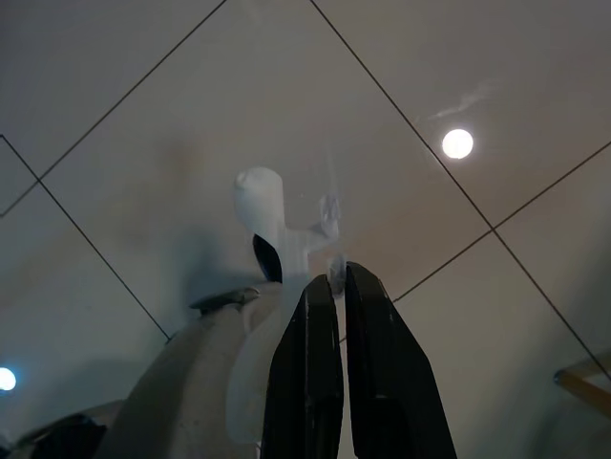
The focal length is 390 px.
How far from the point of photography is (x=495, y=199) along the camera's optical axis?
2.125ft

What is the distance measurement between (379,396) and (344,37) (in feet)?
2.218

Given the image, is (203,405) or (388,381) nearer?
(388,381)

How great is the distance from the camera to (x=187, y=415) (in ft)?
0.506

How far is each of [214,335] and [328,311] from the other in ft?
0.507

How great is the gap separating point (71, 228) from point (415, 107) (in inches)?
25.75

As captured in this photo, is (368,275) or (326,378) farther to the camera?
(368,275)

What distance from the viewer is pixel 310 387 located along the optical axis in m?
0.069

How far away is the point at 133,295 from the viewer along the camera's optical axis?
27.58 inches

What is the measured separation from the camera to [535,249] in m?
0.646

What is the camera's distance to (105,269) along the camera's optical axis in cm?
70.3

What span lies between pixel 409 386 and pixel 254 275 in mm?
610

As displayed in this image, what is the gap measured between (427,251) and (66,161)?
0.673m

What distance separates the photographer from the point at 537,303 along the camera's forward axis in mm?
652

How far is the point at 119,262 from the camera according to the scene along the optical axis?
699 mm

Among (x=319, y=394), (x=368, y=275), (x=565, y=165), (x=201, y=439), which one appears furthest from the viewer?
(x=565, y=165)

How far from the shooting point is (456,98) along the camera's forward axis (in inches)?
25.77

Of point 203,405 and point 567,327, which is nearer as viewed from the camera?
point 203,405

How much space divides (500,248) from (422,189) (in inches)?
6.36

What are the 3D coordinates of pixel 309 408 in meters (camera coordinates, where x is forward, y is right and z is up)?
(0.067, 0.001, -0.032)

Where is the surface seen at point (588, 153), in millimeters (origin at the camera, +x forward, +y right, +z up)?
(636, 467, 117)

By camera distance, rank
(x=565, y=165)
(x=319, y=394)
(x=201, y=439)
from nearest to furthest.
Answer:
(x=319, y=394) < (x=201, y=439) < (x=565, y=165)

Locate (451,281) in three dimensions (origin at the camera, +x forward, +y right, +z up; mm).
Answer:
(663, 250, -97)
